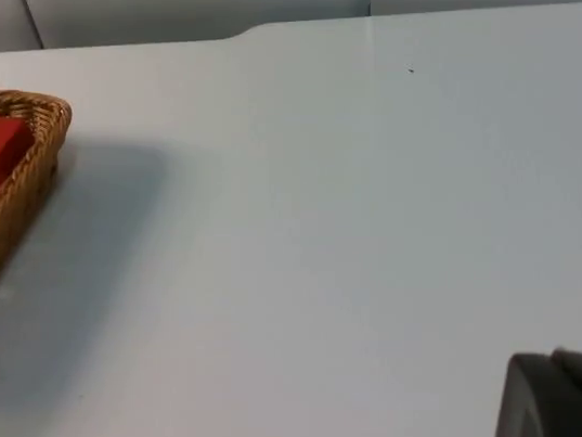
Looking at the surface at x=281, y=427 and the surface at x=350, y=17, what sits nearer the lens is the surface at x=281, y=427.
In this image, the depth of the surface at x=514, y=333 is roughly 0.467 metres.
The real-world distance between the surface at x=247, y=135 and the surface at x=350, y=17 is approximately 0.254 metres.
